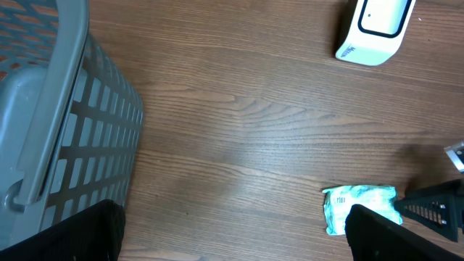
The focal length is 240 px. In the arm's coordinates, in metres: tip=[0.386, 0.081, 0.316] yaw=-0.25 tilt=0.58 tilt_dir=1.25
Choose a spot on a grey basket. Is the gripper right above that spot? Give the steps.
Grey basket: pixel (77, 101)
Going straight down, the gripper lands at: (223, 172)
Offset right in the picture ~ -0.117 m
Offset up in the picture ~ 0.066 m
Picture right, in the arm's axes = (cos(yaw), sin(yaw)) = (cos(-0.25), sin(-0.25)) = (0.969, -0.247)
Picture up, in the arm's axes = (-sin(yaw), cos(yaw)) = (0.247, 0.969)
Move = offset right * picture right + offset up * picture up = -0.117 * (0.969, -0.247) + 0.066 * (0.247, 0.969) = (-0.097, 0.093) m
Target = tip + move = (0.386, 0.081) + (-0.097, 0.093) = (0.289, 0.174) m
Length of the move = sqrt((-0.097)**2 + 0.093**2) = 0.134 m
Lined up (within 0.02 m)? 0.134 >= 0.02, so no
